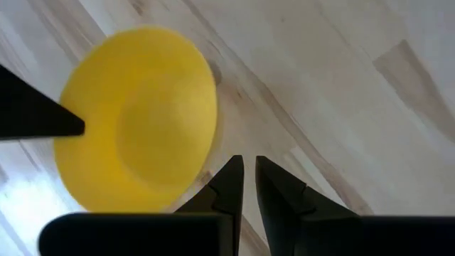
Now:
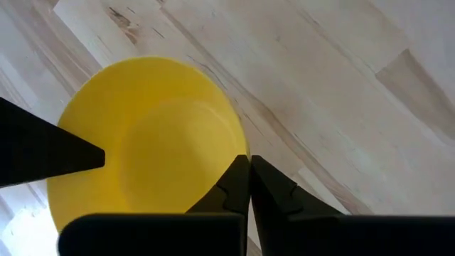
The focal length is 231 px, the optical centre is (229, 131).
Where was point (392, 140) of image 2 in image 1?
[381, 125]
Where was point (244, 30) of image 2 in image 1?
[249, 8]
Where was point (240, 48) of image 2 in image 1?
[244, 26]
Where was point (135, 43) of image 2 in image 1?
[141, 13]
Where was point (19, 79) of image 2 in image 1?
[20, 41]
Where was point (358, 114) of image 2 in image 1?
[352, 99]
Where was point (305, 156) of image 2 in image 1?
[298, 136]
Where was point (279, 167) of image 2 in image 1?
[273, 145]
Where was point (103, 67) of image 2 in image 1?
[106, 35]
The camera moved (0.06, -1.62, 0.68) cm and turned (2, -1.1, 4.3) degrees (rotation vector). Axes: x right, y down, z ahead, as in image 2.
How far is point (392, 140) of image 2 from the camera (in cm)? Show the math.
In image 1: (381, 125)
Lens distortion: small
With the camera's turn undone = (381, 125) rotated by (-2, 1.1, -4.3) degrees = (387, 121)
Parallax in y = 121 − 140 = -19 px
Pixels from centre = 121 − 131 = -10 px
Depth = (focal length × move down − pixels from centre × move ahead) / parallax = (231 × (-1.62) − (-10) × 0.68) / (-19) = (-374.22 − (-6.8)) / (-19) = -367.42 / (-19) = 19.3 cm
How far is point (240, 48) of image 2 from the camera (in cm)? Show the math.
In image 1: (244, 26)
Lens distortion: small
With the camera's turn undone = (244, 26) rotated by (-2, 1.1, -4.3) degrees = (241, 34)
Parallax in y = 34 − 48 = -14 px
Pixels from centre = 34 − 131 = -97 px
Depth = (focal length × move down − pixels from centre × move ahead) / parallax = (231 × (-1.62) − (-97) × 0.68) / (-14) = (-374.22 − (-65.96)) / (-14) = -308.26 / (-14) = 22.0 cm
